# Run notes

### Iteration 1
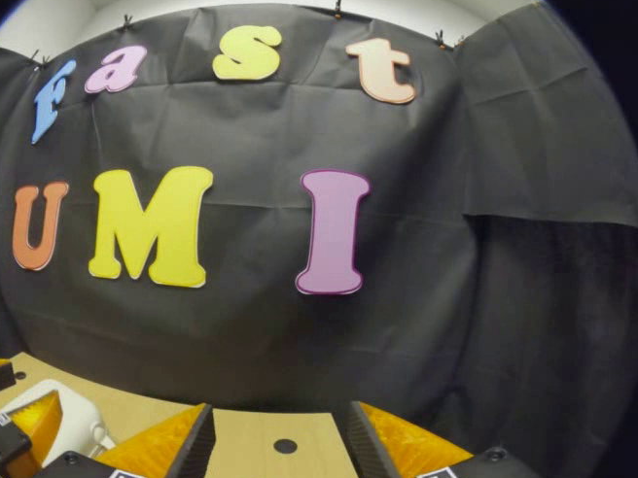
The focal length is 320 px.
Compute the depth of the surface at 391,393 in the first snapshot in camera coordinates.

77.6cm


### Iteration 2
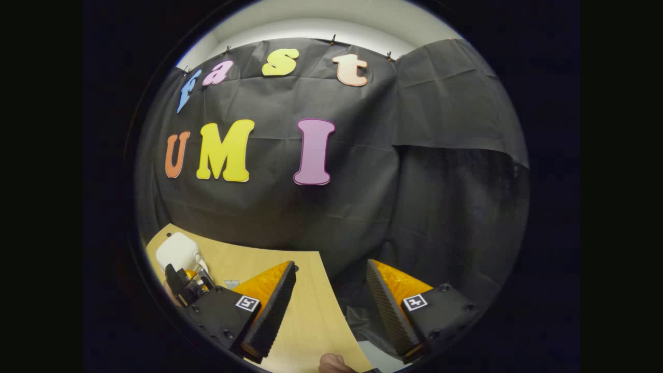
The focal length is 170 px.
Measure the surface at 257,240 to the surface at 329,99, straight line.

84.0cm

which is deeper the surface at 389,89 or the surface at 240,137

the surface at 389,89


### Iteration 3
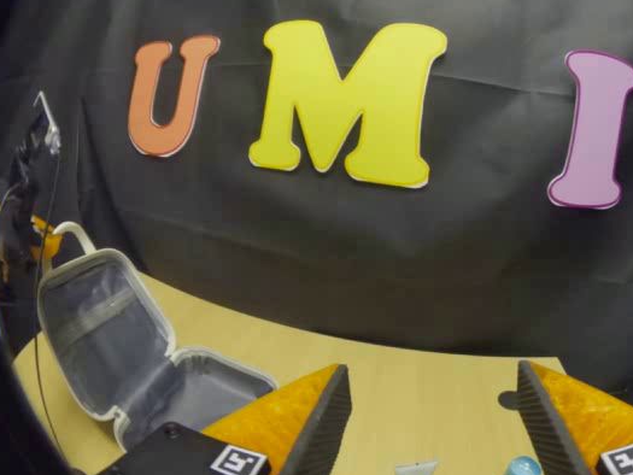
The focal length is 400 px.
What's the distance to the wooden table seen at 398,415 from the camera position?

58.7cm

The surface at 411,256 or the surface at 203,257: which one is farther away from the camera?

the surface at 203,257

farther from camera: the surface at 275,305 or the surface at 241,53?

the surface at 275,305

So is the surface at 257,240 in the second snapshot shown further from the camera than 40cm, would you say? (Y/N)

Y

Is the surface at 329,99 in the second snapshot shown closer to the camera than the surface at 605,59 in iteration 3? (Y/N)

N

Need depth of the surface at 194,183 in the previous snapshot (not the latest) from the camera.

60.5cm

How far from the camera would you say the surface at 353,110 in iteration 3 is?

65.1cm

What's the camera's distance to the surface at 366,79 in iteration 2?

66.0cm

